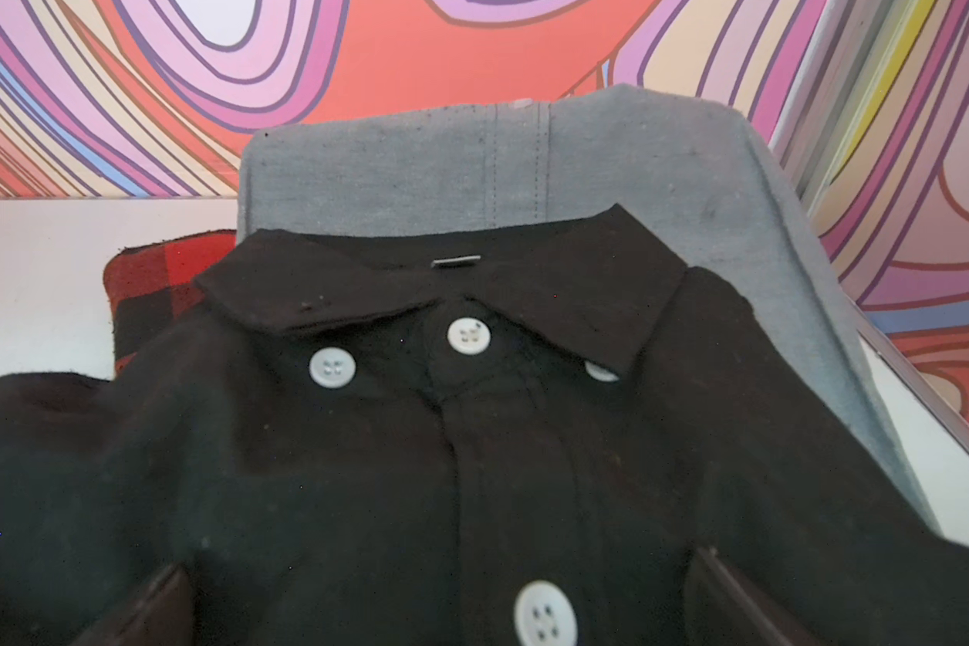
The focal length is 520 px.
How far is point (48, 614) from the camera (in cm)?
9.1
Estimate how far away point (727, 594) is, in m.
0.083
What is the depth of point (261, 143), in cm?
24.4
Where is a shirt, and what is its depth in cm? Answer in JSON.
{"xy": [414, 434], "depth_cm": 12.5}
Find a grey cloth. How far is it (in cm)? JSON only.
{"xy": [470, 167], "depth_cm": 23.9}
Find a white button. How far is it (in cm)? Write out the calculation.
Position in the image: (543, 607)
Edges: (516, 634), (574, 614)
Span in the image = √((574 - 516)² + (634 - 614)²) = 61 px
Actual span ≈ 1.1 cm
Distance from the camera = focal length × actual span / span in the image = 520 × 1.1 / 61 = 9.4 cm
